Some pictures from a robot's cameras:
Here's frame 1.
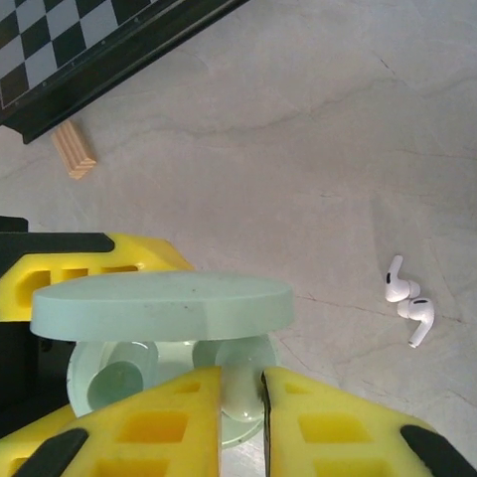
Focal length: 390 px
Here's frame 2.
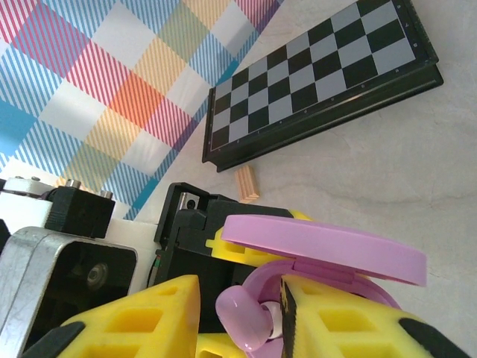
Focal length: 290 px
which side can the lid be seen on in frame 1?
Left
